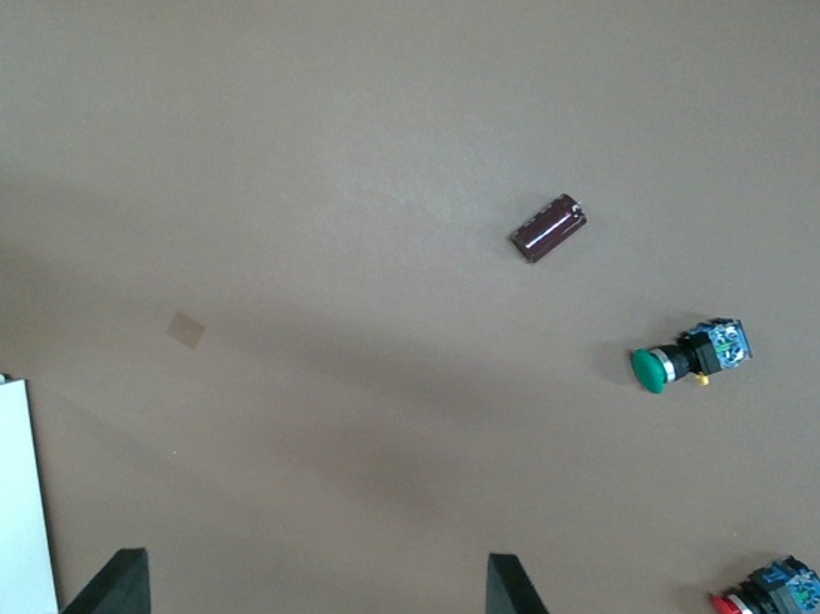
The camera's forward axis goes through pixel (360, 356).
1. In inches, what is the displacement from the camera's optical center to the small brown cylinder? Use the axes x right, y down, z forward.
(5.8, -3.9, 17.5)
